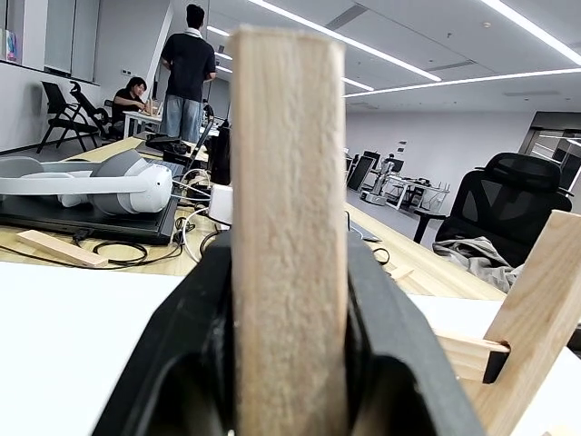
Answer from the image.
Pixel (84, 203) has a depth from the camera of 49.0 cm.
The camera's distance to pixel (542, 268) comes out to 17.5 cm.
In the real scene, pixel (279, 401) and pixel (172, 265) are separated by 41.8 cm, point to point.
The camera's distance to pixel (297, 172) comes out to 5.8 cm.
The estimated depth of pixel (172, 265) from the camera is 43.6 cm.
Of pixel (184, 257) and pixel (279, 401), the lower depth value goes to pixel (279, 401).
The straight-line distance between pixel (321, 38) and pixel (184, 257) is 46.1 cm.
